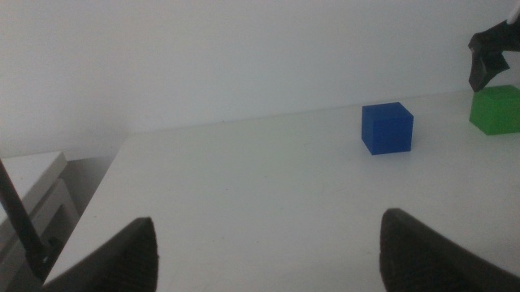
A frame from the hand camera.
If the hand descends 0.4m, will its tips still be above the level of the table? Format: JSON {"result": false}
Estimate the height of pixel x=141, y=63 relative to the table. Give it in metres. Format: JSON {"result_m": 0.124}
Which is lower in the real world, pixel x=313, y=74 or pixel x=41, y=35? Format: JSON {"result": "pixel x=313, y=74"}
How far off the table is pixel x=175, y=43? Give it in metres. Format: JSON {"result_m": 0.149}
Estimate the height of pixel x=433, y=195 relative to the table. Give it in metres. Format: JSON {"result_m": 0.000}
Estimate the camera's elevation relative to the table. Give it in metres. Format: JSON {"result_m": 0.258}
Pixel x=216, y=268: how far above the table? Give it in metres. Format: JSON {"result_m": 0.000}
